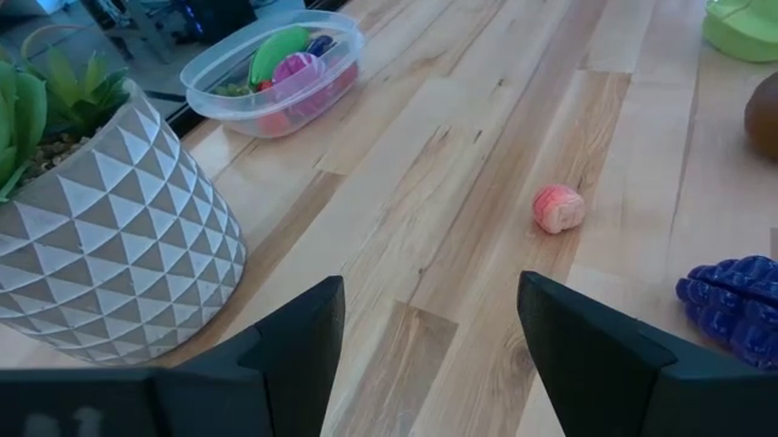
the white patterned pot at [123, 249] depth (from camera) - 19.1 cm.
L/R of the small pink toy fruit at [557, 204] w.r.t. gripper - Right.
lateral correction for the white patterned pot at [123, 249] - 14.2 cm left.
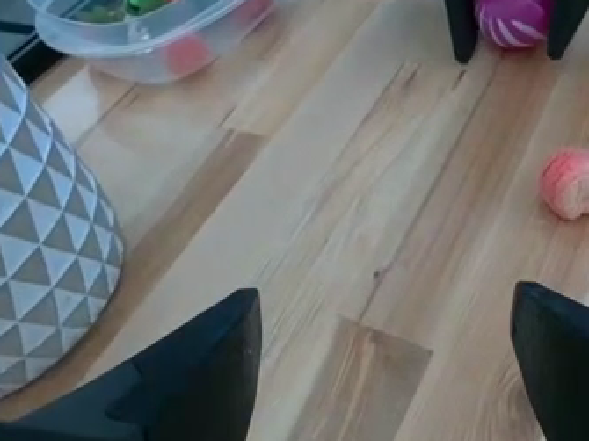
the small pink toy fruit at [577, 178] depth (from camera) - 22.2 cm.
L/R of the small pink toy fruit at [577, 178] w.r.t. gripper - Right.
